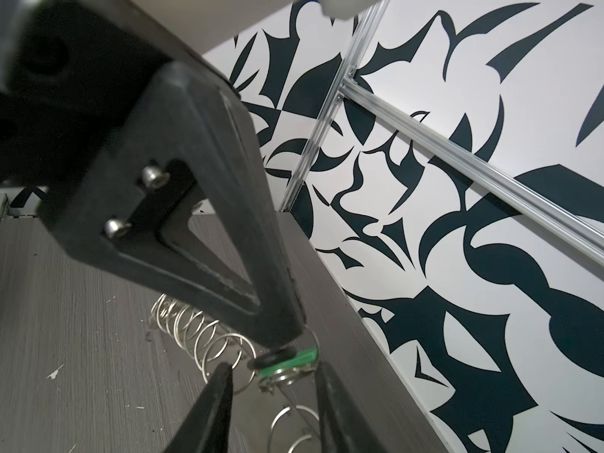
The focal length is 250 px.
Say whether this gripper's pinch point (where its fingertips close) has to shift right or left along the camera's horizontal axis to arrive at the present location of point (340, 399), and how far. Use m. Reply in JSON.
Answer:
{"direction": "right", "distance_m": 0.021}

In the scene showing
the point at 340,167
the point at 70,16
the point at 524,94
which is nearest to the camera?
the point at 70,16

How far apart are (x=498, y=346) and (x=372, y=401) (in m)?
0.249

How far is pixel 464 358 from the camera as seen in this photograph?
53.5 centimetres

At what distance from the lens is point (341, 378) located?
52.5 centimetres

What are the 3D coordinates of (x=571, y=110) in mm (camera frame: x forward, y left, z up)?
(420, -394, 161)

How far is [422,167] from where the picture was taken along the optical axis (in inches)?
23.10

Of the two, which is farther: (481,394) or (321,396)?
(481,394)

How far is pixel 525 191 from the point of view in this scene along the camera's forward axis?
440mm

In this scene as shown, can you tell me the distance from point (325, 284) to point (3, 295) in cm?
64.6

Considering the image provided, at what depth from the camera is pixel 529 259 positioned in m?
0.463

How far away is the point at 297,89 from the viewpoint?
0.683 metres

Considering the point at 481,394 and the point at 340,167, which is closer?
the point at 481,394

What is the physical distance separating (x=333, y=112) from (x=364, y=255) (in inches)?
15.82

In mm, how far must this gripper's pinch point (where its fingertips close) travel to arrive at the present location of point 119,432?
387

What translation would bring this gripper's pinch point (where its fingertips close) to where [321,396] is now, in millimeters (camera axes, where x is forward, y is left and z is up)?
(-14, -17, 2)

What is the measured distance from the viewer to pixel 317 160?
0.831 meters

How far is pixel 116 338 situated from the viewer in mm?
390

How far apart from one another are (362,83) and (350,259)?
0.445m

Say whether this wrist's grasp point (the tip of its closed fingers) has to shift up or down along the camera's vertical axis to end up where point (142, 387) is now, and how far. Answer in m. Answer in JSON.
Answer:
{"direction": "down", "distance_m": 0.178}

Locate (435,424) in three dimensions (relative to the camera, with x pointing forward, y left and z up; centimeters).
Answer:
(57.2, -28.4, -39.8)

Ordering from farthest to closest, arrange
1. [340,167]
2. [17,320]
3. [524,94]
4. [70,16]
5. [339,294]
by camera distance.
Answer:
[340,167] > [339,294] > [524,94] > [17,320] > [70,16]

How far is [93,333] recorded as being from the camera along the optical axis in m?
0.379

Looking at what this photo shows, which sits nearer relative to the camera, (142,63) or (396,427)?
(142,63)

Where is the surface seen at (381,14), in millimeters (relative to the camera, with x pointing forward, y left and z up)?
(641, -188, 480)

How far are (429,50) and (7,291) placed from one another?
0.890m

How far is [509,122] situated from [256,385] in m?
0.606
